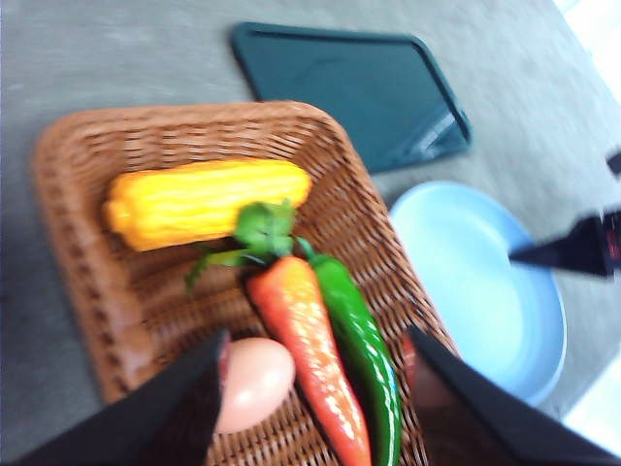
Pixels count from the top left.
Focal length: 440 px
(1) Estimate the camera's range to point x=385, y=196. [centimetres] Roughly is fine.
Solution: Estimated at 41 cm.
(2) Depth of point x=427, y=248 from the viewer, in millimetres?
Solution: I'd say 411 mm.
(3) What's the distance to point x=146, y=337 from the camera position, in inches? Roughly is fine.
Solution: Maybe 9 in.
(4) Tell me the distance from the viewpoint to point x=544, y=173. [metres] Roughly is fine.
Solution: It's roughly 0.59 m from the lens.
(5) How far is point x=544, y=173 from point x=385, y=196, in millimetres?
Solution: Straight line: 295 mm.
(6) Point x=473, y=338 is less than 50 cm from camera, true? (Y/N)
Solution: Y
